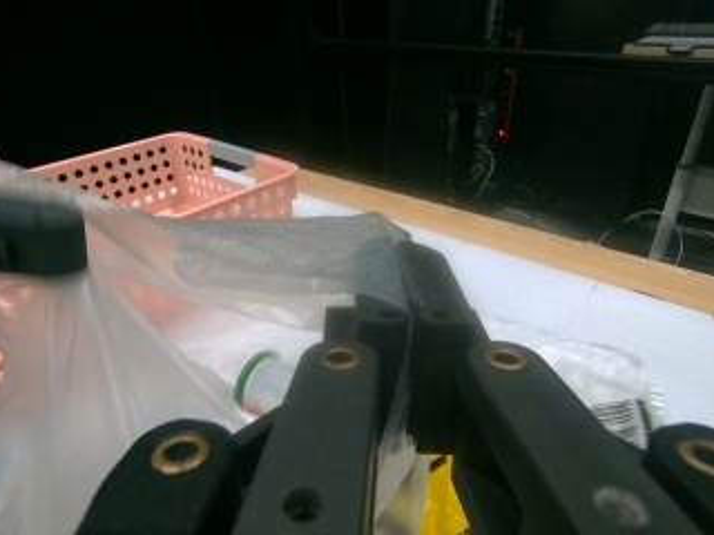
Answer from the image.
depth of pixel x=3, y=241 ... 0.144 m.
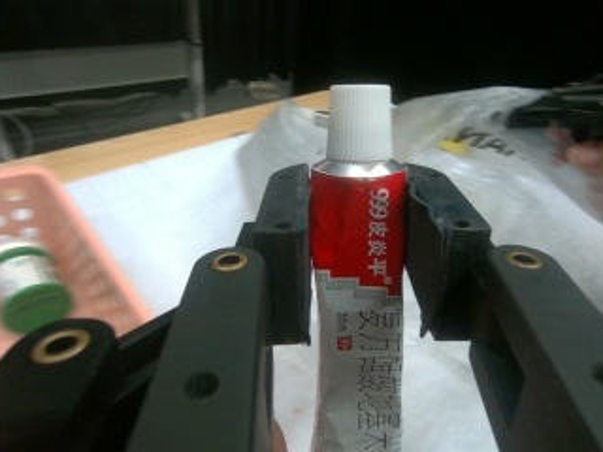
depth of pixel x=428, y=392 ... 0.267 m.
